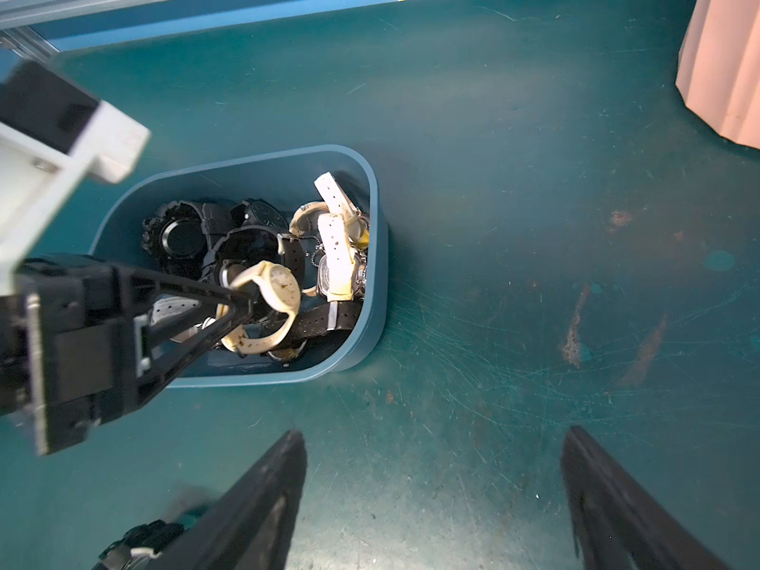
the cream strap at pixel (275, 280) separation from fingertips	171 mm.
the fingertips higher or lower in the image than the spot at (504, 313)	Lower.
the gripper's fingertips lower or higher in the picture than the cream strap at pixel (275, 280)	Lower.
